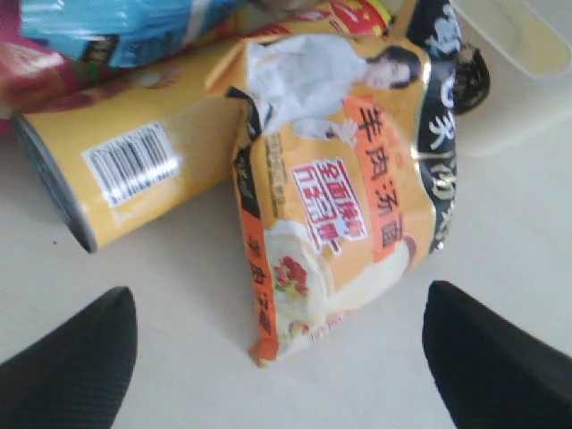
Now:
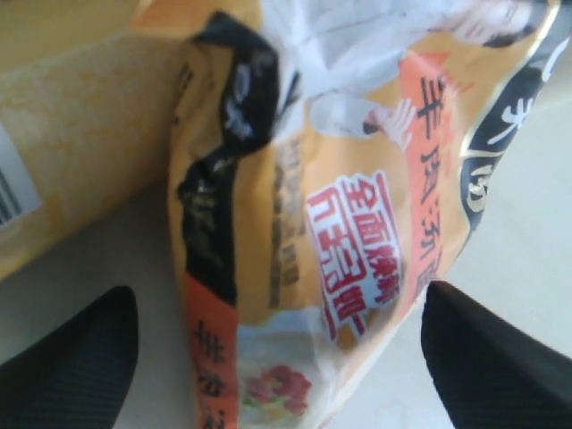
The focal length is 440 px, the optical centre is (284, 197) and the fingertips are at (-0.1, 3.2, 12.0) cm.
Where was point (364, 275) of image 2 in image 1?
[335, 217]
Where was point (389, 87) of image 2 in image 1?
[338, 113]
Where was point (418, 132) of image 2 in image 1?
[361, 137]
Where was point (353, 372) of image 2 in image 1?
[342, 283]
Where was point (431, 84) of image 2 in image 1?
[368, 111]
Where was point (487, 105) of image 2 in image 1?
[415, 122]
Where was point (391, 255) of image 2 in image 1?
[352, 207]
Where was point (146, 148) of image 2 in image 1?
[225, 151]
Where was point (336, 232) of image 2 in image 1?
[315, 190]
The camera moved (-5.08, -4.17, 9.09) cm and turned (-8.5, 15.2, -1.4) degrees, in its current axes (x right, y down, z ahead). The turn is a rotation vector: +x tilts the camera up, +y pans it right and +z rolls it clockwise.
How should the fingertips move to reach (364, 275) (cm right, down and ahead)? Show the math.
Match in image 1: (335, 217)
Lens distortion: small
With the camera's turn undone = (335, 217) rotated by (8.5, -15.2, 1.4) degrees = (218, 151)
Disparity in x = 218 − 364 = -146 px
Pixels from centre = 218 − 284 = -66 px
Depth = (focal length × move right − pixels from centre × move ahead) / disparity = (440 × (-5.08) − (-66) × 9.09) / (-146) = (-2235.2 − (-599.94)) / (-146) = -1635.26 / (-146) = 11.2 cm
Right of the camera = (x − centre x) × depth / focal length = (364 − 284) × 11.2 / 440 = 2.0 cm
Down from the camera = (y − centre y) × depth / focal length = (275 − 197) × 11.2 / 440 = 2.0 cm
From the fingertips = (right, down, depth) − fingertips = (2.0, 2.0, 11.2) − (-0.1, 3.2, 12.0) = (2.1, -1.2, -0.8) cm
Would the fingertips close on that exact spot? maybe
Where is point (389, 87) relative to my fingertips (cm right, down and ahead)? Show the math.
Match in image 1: (338, 113)
Lens distortion: small
With the camera's turn undone = (338, 113) rotated by (8.5, -15.2, 1.4) degrees = (223, 42)
Disparity in x = 223 − 389 = -166 px
Pixels from centre = 223 − 284 = -61 px
Depth = (focal length × move right − pixels from centre × move ahead) / disparity = (440 × (-5.08) − (-61) × 9.09) / (-166) = (-2235.2 − (-554.49)) / (-166) = -1680.71 / (-166) = 10.1 cm
Right of the camera = (x − centre x) × depth / focal length = (389 − 284) × 10.1 / 440 = 2.4 cm
Down from the camera = (y − centre y) × depth / focal length = (87 − 197) × 10.1 / 440 = -2.5 cm
From the fingertips = (right, down, depth) − fingertips = (2.4, -2.5, 10.1) − (-0.1, 3.2, 12.0) = (2.5, -5.7, -1.9) cm
Would the fingertips close on that exact spot? no
